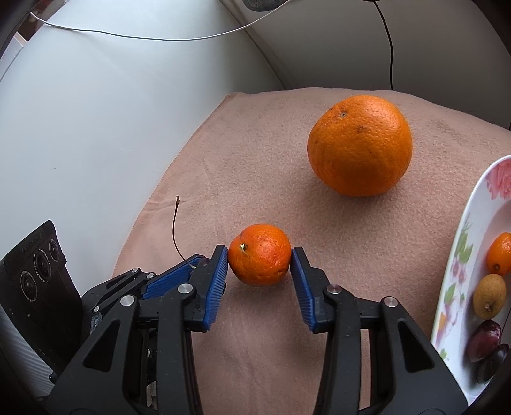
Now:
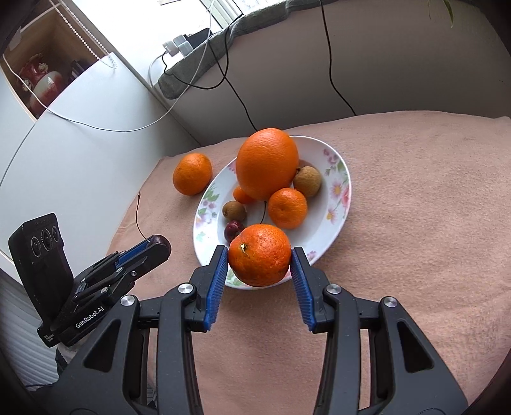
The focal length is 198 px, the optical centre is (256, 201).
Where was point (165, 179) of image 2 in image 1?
[244, 129]
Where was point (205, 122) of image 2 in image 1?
[306, 54]
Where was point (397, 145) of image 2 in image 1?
out of view
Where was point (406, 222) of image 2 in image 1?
out of view
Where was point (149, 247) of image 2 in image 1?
moved
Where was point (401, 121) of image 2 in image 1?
out of view
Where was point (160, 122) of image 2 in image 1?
[232, 43]
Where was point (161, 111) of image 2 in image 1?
[234, 28]
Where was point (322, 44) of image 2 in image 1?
out of view
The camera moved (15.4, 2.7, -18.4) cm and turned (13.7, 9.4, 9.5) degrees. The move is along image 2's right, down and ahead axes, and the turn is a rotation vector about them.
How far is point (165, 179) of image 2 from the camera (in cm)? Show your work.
In image 1: (244, 129)
Lens distortion: too large to triangulate
Depth by eye ≈ 43.9 cm
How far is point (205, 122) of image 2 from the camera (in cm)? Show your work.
In image 1: (306, 54)
Lens distortion: too large to triangulate
Depth by eye ≈ 53.6 cm
